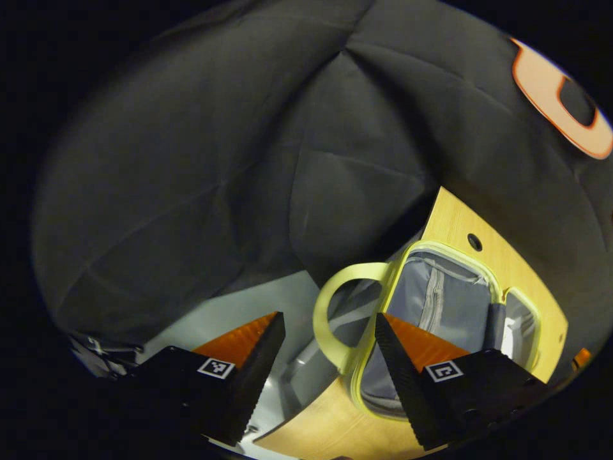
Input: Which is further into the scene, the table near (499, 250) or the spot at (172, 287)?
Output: Looks like the spot at (172, 287).
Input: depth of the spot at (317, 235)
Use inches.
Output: It's 30.2 inches away.
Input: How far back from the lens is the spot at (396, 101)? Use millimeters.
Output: It's roughly 362 millimeters from the lens.
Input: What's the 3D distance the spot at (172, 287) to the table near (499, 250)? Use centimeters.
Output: About 107.5 centimeters apart.
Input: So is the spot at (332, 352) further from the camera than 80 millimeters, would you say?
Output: Yep.
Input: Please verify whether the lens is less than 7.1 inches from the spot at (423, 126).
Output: Nope.
